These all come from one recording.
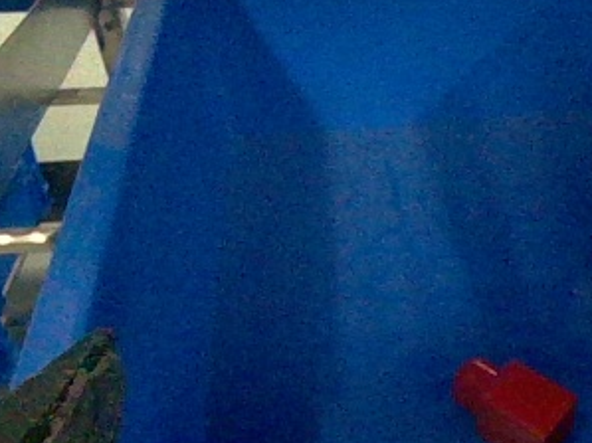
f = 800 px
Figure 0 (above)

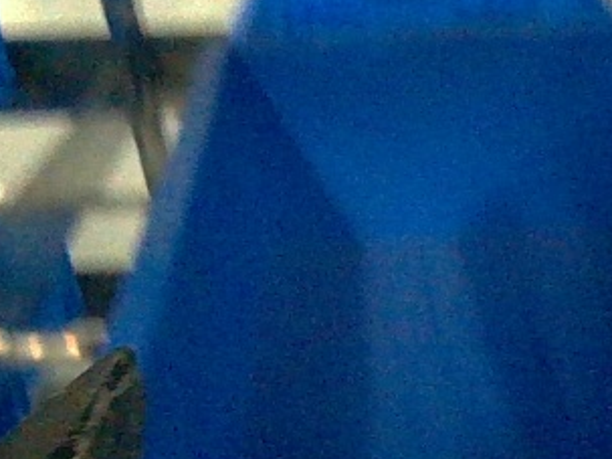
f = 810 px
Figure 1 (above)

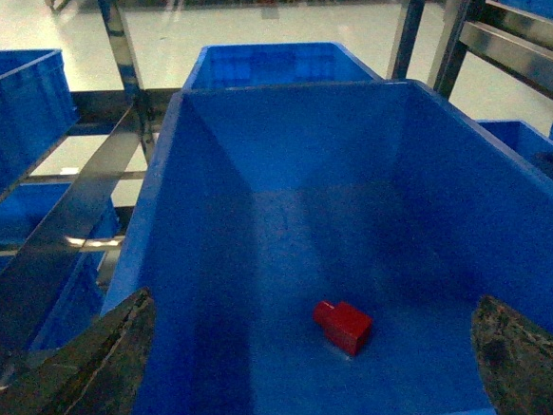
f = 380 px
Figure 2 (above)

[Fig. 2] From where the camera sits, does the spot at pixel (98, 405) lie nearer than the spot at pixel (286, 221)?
yes
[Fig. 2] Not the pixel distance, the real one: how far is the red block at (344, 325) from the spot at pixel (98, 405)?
Roughly 12.8 inches.
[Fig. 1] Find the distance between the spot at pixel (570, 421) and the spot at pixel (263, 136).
I get 10.9 inches.
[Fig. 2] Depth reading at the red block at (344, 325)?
It's roughly 14.7 inches from the lens.
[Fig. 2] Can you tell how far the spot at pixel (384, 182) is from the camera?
The camera is 24.9 inches from the spot at pixel (384, 182).
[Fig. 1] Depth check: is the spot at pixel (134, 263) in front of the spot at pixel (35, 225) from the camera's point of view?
yes
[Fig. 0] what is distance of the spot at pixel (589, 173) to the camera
About 21.7 inches.
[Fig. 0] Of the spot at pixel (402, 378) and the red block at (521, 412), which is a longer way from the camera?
The spot at pixel (402, 378) is the farther one.
